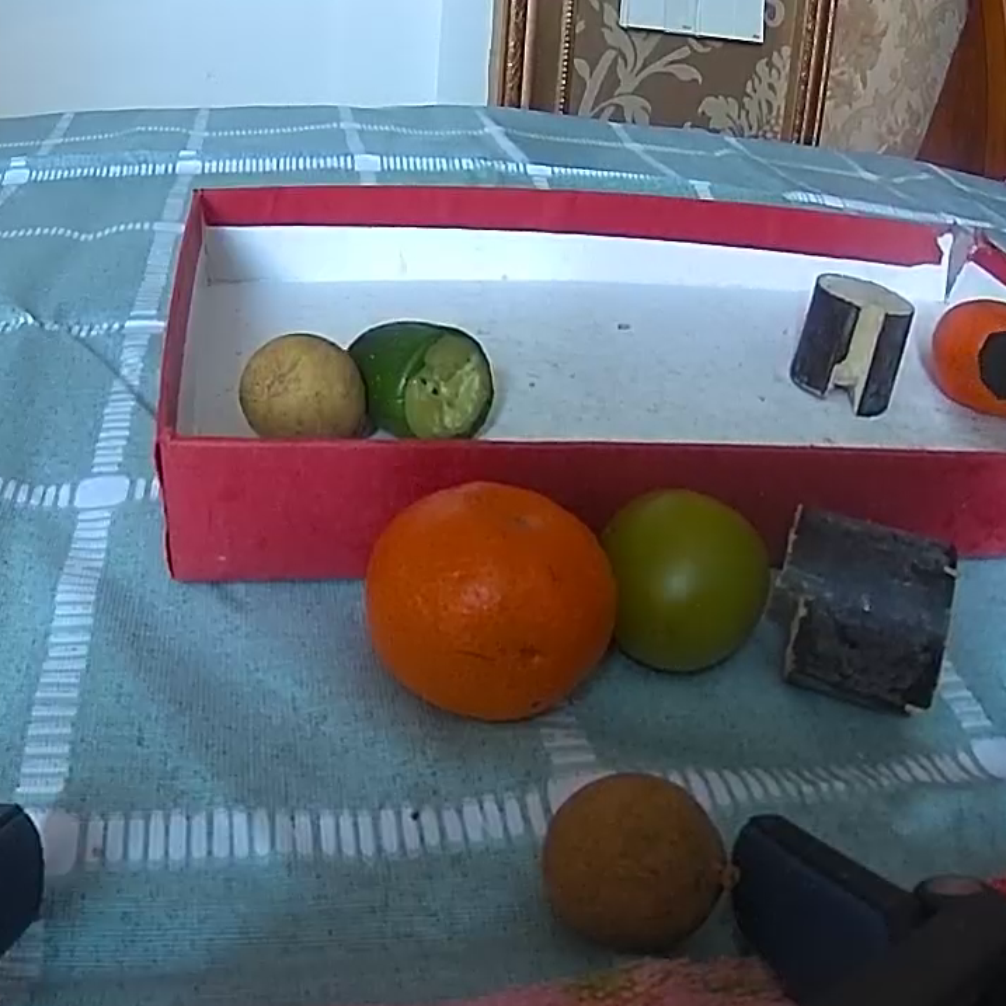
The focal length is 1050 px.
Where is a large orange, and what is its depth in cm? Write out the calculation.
Pixel: (490, 601)
Edge pixels: (367, 577), (612, 626)
Size in the image = √((612 - 367)² + (626 - 577)²) = 250 px
Physical size ≈ 4.2 cm
Depth = focal length × physical size / size in the image = 1050 × 4.2 / 250 = 17.6 cm
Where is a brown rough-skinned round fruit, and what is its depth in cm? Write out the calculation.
Pixel: (630, 855)
Edge pixels: (569, 926), (695, 800)
Size in the image = √((695 - 569)² + (926 - 800)²) = 178 px
Physical size ≈ 2.5 cm
Depth = focal length × physical size / size in the image = 1050 × 2.5 / 178 = 14.7 cm
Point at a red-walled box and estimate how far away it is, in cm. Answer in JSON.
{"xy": [639, 323], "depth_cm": 33.6}
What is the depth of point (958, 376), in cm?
30.3
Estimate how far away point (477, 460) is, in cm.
19.8
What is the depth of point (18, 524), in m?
0.229
